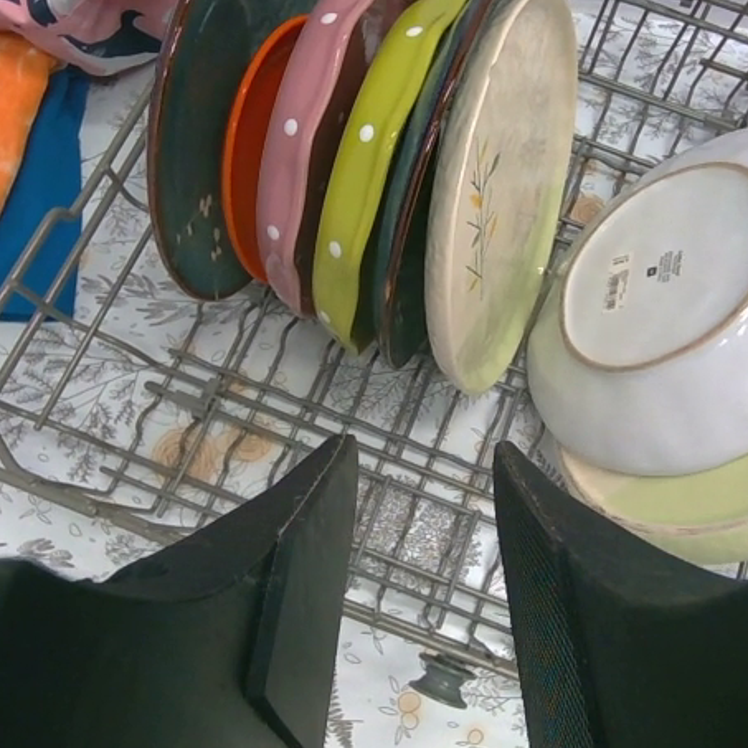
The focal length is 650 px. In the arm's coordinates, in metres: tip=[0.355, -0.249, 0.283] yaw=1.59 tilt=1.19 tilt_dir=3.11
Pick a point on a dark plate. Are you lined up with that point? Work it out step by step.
Dark plate: at (225, 15)
Going straight down, the gripper lands at: (368, 532)
Gap right in the picture ~ -0.074 m
Gap up in the picture ~ 0.195 m
Picture right, in the arm's axes = (cos(yaw), sin(yaw)) = (cos(1.59), sin(1.59)) = (-0.019, 1.000)
Picture up, in the arm's axes = (-sin(yaw), cos(yaw)) = (-1.000, -0.019)
Move = gap right * picture right + gap up * picture up = -0.074 * (-0.019, 1.000) + 0.195 * (-1.000, -0.019) = (-0.194, -0.078) m
Target = tip + move = (0.355, -0.249) + (-0.194, -0.078) = (0.161, -0.327) m
Length of the move = sqrt((-0.194)**2 + (-0.078)**2) = 0.209 m
Lined up (within 0.02 m)? 0.209 >= 0.02, so no
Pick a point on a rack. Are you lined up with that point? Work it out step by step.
Rack: at (172, 426)
Going straight down, the gripper lands at: (368, 532)
Gap right in the picture ~ -0.123 m
Gap up in the picture ~ 0.061 m
Picture right, in the arm's axes = (cos(yaw), sin(yaw)) = (cos(1.59), sin(1.59)) = (-0.019, 1.000)
Picture up, in the arm's axes = (-sin(yaw), cos(yaw)) = (-1.000, -0.019)
Move = gap right * picture right + gap up * picture up = -0.123 * (-0.019, 1.000) + 0.061 * (-1.000, -0.019) = (-0.059, -0.124) m
Target = tip + move = (0.355, -0.249) + (-0.059, -0.124) = (0.296, -0.373) m
Length of the move = sqrt((-0.059)**2 + (-0.124)**2) = 0.137 m
Lined up (within 0.02 m)? 0.137 >= 0.02, so no
